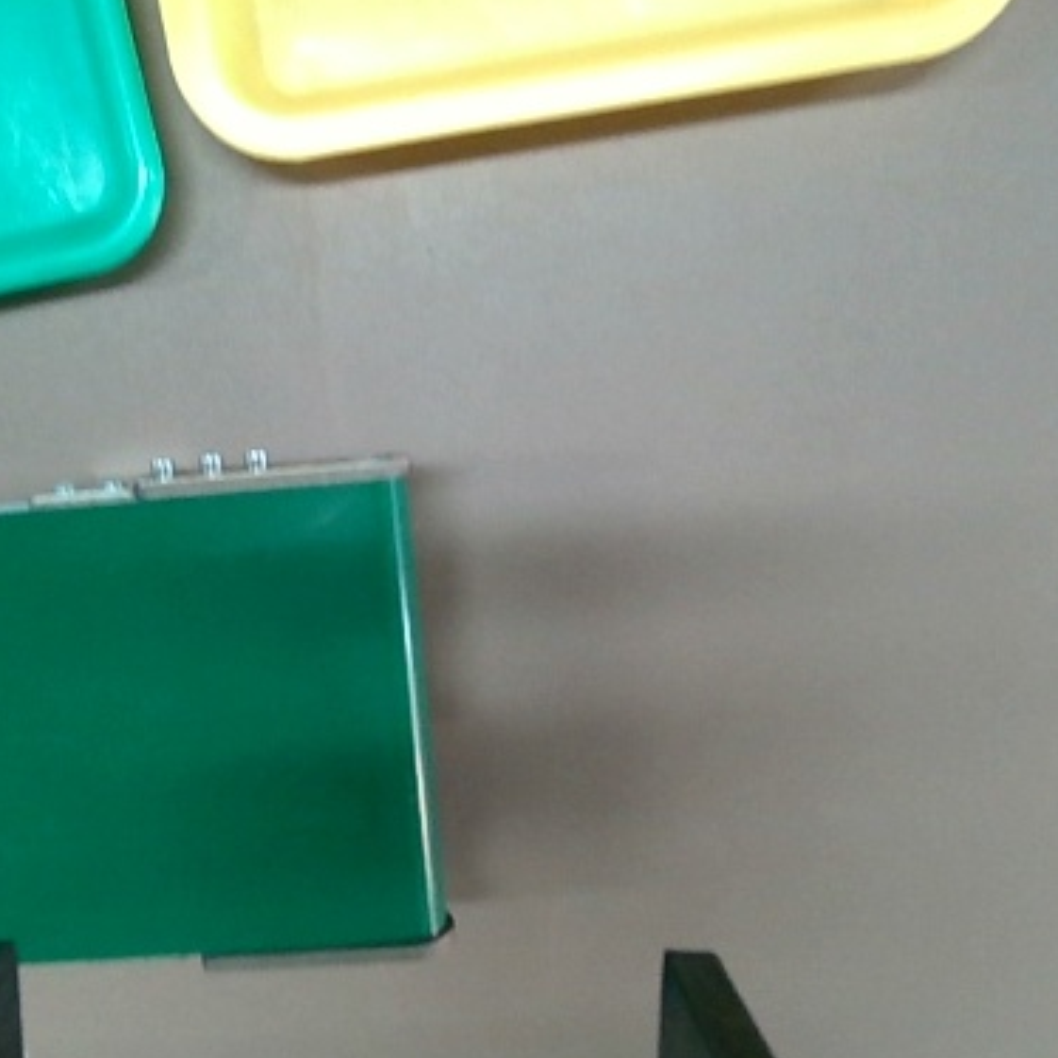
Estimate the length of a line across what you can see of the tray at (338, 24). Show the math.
Real span ≈ 25.1 cm
Opposite edges: (165, 28), (983, 28)
Span in the image = 983 - 165 = 818 px
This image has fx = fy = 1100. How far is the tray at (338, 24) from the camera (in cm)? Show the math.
Depth = focal length * real span / span in the image = 1100 * 25.1 / 818 = 33.8 cm
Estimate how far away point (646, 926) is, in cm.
42.4
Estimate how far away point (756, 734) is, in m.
0.41
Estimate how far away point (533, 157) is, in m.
0.37
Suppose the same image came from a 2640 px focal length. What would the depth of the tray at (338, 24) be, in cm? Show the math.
Depth = focal length * real span / span in the image = 2640 * 25.1 / 818 = 81.0 cm
